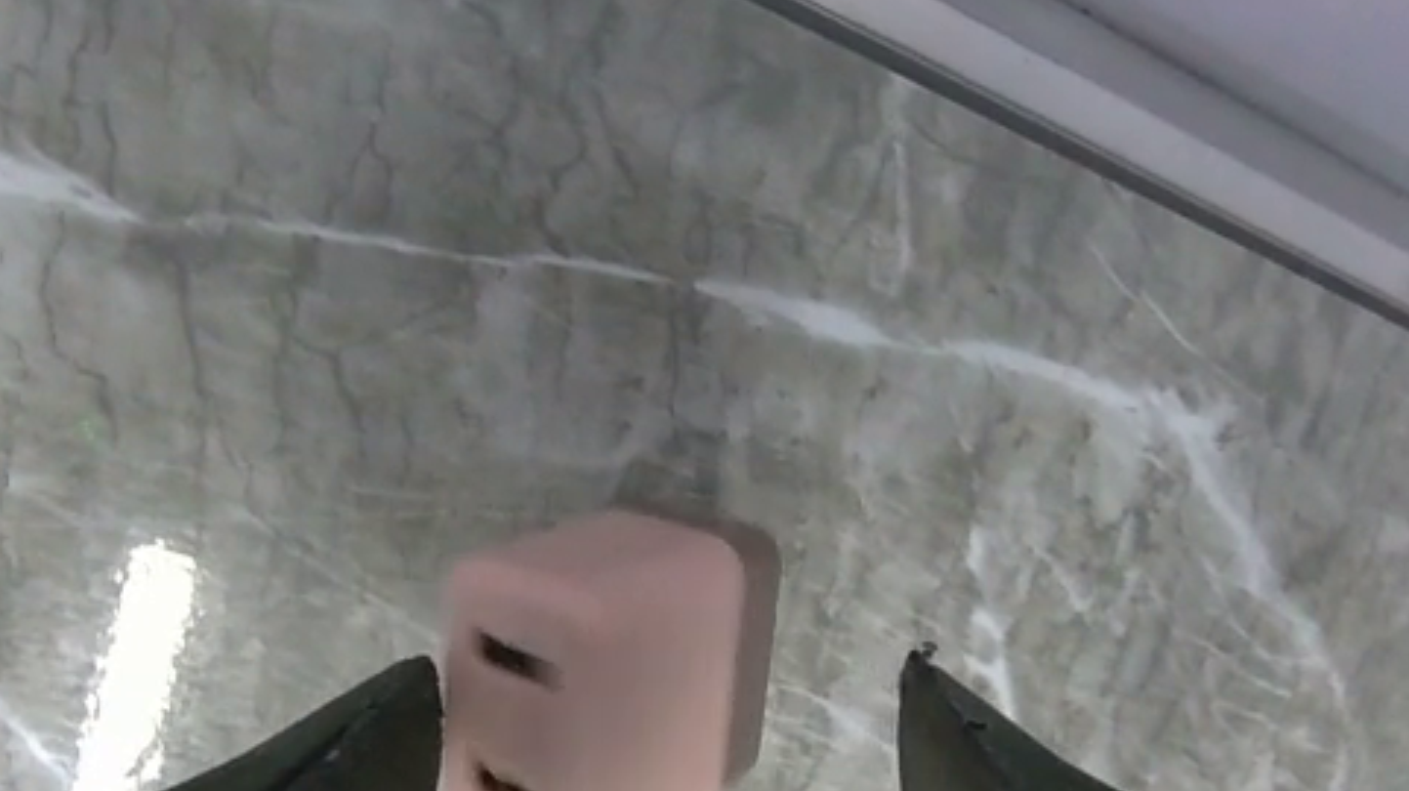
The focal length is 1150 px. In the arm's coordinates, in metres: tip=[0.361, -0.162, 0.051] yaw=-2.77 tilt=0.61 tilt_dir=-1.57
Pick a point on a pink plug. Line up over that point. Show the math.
Pink plug: at (607, 657)
Going straight down, the gripper lands at: (655, 673)
Gap right in the image ≈ -0.007 m
Gap up in the image ≈ 0.005 m
Image right, in the arm's axes = (cos(yaw), sin(yaw)) = (cos(-2.77), sin(-2.77)) = (-0.932, -0.363)
Image up, in the arm's axes = (-sin(yaw), cos(yaw)) = (0.363, -0.932)
Move = gap right × image right + gap up × image up = -0.007 × (-0.932, -0.363) + 0.005 × (0.363, -0.932) = (0.008, -0.002) m
New position = tip + move = (0.361, -0.162) + (0.008, -0.002) = (0.369, -0.164) m
Distance to move = √(0.008² + (-0.002)²) = 0.008 m
Lined up before moving (within 0.02 m)? 0.008 < 0.02, so yes
